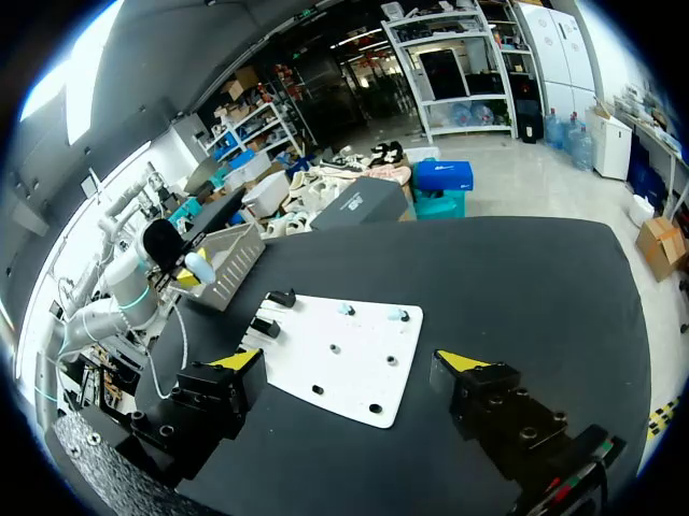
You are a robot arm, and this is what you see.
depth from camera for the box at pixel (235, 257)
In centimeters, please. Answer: Roughly 50.3 centimeters.
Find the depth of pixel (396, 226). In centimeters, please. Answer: Roughly 42.3 centimeters.
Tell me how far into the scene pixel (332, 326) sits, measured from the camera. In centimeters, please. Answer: Roughly 32.1 centimeters.
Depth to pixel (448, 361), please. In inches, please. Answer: Roughly 3.4 inches.
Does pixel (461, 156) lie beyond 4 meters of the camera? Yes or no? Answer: No.
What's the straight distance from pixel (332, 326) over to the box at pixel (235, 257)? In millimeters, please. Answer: Roughly 331 millimeters.
